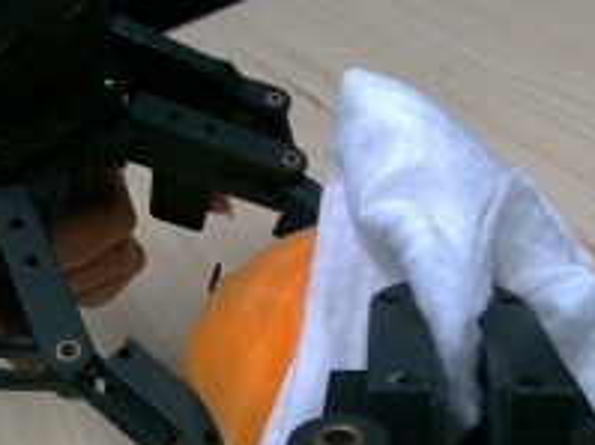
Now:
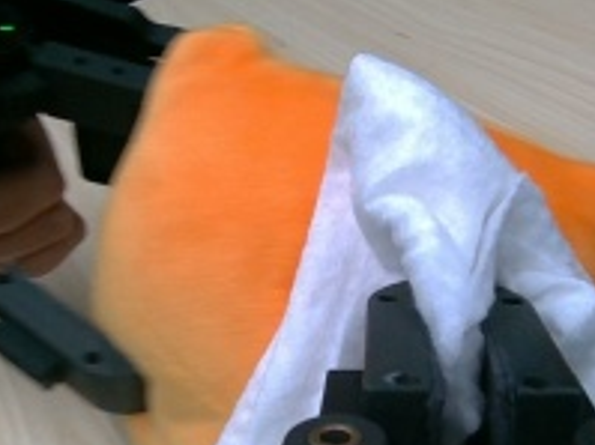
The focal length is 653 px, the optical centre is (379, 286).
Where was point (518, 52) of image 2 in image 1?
[565, 94]
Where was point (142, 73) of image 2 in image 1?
[233, 133]
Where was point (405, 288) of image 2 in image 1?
moved
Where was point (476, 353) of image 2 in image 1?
moved
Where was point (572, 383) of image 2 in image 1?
on the gripper
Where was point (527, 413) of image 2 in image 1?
on the gripper
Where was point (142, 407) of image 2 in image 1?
out of view
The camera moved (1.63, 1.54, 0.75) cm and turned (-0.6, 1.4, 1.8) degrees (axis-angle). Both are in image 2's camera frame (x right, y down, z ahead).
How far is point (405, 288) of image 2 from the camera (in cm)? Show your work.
Same point in image 1: it moved, so can't triangulate
Depth by eye ≈ 10.2 cm
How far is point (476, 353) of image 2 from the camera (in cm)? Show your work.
Same point in image 1: it moved, so can't triangulate
Depth by eye ≈ 8.9 cm
